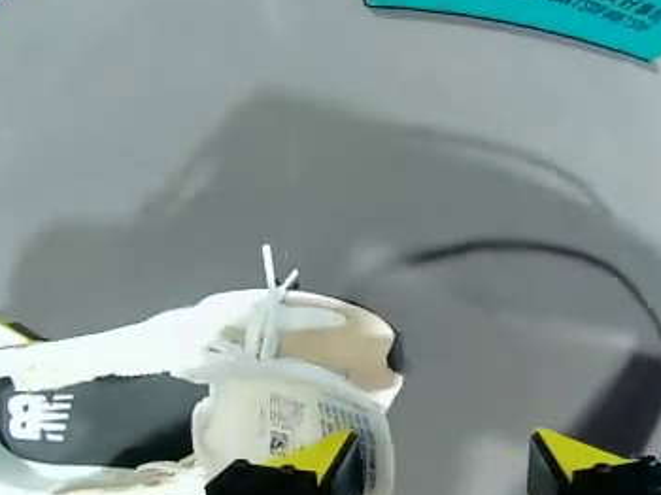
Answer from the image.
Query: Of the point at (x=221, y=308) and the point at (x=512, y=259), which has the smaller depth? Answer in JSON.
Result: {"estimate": "point at (x=221, y=308)"}
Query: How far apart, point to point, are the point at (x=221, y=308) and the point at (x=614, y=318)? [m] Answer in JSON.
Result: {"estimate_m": 0.307}
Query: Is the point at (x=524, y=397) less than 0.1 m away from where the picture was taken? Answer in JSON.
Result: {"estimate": false}
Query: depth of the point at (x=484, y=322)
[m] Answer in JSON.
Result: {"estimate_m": 0.258}
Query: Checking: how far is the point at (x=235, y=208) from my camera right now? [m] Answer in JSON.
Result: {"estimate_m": 0.251}
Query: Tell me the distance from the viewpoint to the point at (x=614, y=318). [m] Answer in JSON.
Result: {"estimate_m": 0.274}
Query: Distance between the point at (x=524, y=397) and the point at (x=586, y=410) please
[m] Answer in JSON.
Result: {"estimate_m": 0.069}
